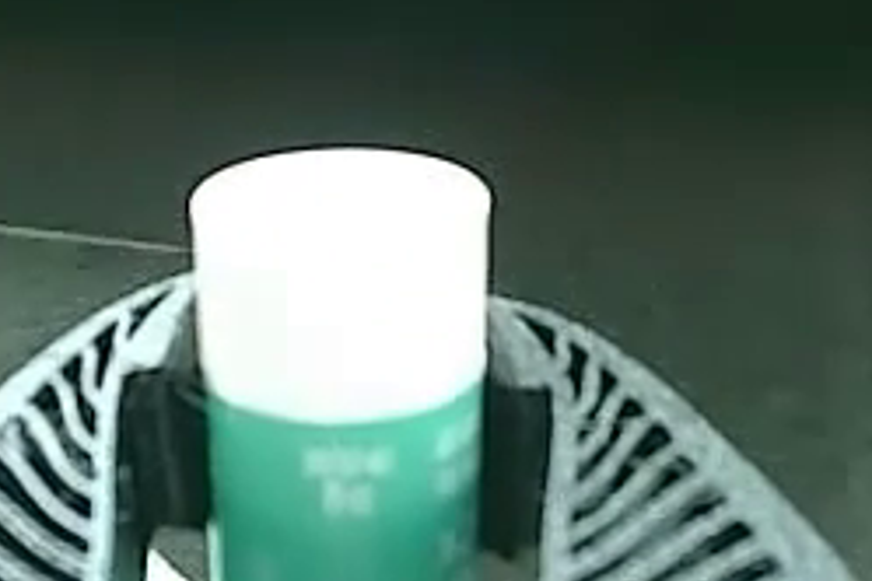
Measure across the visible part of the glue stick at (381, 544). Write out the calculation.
Physical size ≈ 2.0 cm
Edges: (211, 544), (478, 544)
Size in the image = 478 - 211 = 267 px
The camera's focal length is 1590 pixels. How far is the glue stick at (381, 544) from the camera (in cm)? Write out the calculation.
Distance from the camera = focal length · physical size / size in the image = 1590 · 2.0 / 267 = 11.9 cm
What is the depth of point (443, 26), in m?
0.492
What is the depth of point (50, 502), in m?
0.106
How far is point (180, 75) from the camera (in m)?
0.482
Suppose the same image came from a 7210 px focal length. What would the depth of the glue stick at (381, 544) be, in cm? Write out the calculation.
Distance from the camera = focal length · physical size / size in the image = 7210 · 2.0 / 267 = 54.0 cm
